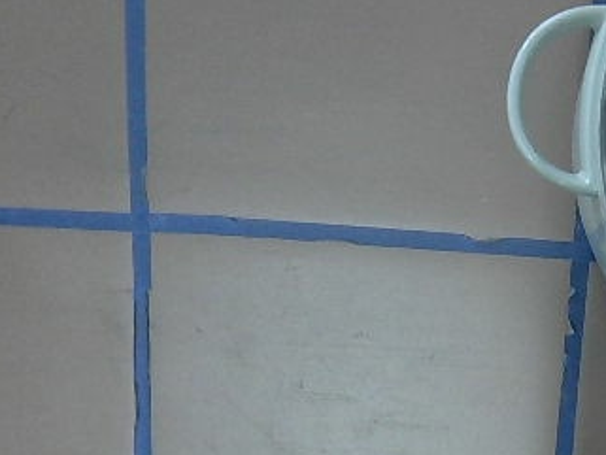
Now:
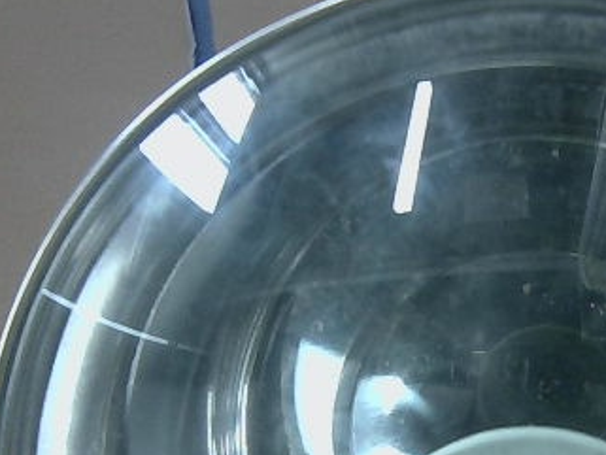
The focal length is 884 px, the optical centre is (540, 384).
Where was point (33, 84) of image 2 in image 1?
out of view
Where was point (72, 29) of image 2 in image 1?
out of view
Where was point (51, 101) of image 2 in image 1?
out of view
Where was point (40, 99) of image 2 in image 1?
out of view
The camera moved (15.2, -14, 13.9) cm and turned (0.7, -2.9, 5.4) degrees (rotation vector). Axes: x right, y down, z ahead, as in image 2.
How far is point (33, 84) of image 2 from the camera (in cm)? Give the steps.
In image 1: out of view, so can't triangulate
Estimated depth ~ 30.7 cm
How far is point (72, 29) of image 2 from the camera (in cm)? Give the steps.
In image 1: out of view, so can't triangulate
Estimated depth ~ 30.3 cm
